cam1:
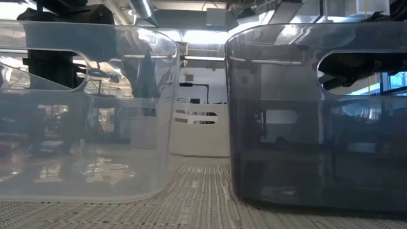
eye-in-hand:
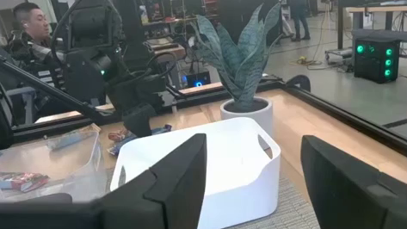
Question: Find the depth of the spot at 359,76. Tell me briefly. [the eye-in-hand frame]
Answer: The depth at the spot at 359,76 is 358 centimetres.

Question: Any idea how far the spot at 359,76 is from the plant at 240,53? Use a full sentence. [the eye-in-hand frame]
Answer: The vector from the spot at 359,76 to the plant at 240,53 has a length of 374 centimetres.

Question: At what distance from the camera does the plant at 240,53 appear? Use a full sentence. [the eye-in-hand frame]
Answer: The camera sees the plant at 240,53 at a depth of 48 centimetres.

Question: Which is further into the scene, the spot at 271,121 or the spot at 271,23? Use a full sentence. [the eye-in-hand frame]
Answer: Of the spot at 271,121 and the spot at 271,23, the one with the larger depth is the spot at 271,121.

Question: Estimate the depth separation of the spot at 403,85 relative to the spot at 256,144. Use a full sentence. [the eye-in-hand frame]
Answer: From the camera, the spot at 403,85 is more distant than the spot at 256,144 by 268 centimetres.

